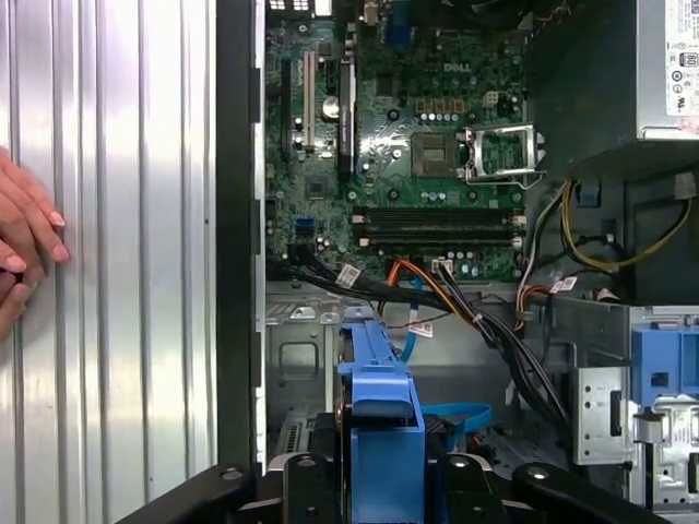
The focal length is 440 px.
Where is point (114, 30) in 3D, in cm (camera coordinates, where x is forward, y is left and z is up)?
(41.1, 22.3, 22.8)

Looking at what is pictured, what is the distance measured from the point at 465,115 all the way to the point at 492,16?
0.282 ft

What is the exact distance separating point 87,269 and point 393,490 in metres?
0.39

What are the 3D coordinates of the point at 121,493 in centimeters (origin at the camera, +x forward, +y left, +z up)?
(41.2, 21.6, -21.8)

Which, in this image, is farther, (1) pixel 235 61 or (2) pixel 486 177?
(2) pixel 486 177

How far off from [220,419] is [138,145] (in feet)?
0.96

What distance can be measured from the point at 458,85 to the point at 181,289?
0.33 meters

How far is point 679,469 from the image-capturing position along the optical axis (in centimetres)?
27.3

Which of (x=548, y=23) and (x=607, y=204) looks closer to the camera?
(x=548, y=23)

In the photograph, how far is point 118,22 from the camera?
411 millimetres

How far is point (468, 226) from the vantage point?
0.40 m

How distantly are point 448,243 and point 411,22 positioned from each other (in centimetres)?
19.5

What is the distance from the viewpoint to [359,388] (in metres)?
0.13

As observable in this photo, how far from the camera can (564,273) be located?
0.42 metres

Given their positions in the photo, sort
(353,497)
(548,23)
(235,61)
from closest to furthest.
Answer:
(353,497)
(235,61)
(548,23)

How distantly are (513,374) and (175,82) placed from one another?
398 mm

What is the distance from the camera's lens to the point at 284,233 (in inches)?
15.67

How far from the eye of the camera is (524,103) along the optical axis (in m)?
0.41

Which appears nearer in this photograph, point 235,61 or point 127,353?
point 235,61

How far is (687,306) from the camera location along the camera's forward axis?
0.865 ft

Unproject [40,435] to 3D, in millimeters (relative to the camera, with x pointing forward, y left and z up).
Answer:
(408, 291, -160)

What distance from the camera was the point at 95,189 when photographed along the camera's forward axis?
0.41 m

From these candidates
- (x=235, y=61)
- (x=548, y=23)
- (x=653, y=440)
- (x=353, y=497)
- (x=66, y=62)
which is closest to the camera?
(x=353, y=497)
